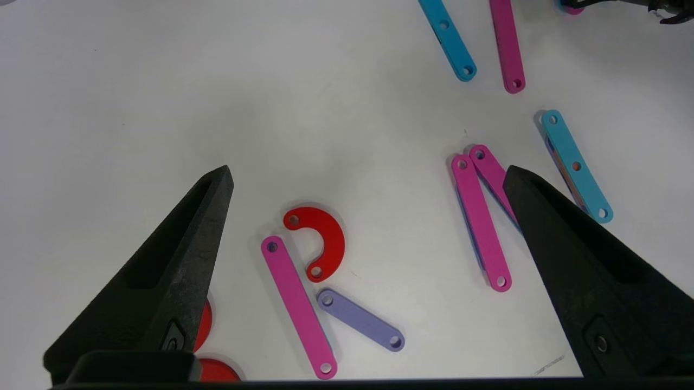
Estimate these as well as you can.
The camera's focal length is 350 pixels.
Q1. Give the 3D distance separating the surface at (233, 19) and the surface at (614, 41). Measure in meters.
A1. Looks like 0.385 m.

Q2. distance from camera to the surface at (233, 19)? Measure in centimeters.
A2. About 33.4 cm from the camera.

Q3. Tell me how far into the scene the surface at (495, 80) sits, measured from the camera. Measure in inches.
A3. 13.6 in, roughly.

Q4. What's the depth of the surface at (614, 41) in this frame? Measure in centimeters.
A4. Somewhere near 35.7 cm.

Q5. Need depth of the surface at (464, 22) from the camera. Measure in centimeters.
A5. I'd estimate 34.9 cm.

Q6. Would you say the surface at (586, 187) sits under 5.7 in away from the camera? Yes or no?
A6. No

